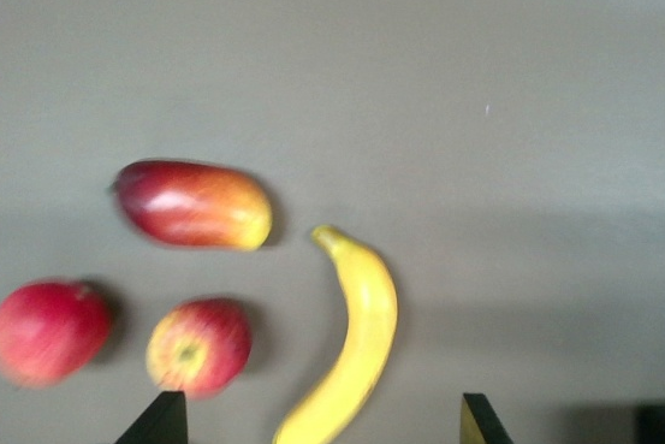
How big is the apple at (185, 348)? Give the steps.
Actual span ≈ 7.3 cm
Endpoints: (147, 348), (250, 348)
Apparent span = 250 - 147 = 103 px
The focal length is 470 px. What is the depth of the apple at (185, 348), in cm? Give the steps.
Distance = focal length × actual span / apparent span = 470 × 7.3 / 103 = 33.3 cm
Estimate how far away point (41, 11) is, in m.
0.381
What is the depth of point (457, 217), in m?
0.371
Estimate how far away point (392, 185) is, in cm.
37.3
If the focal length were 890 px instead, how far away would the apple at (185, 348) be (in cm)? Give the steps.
Distance = focal length × actual span / apparent span = 890 × 7.3 / 103 = 63.1 cm
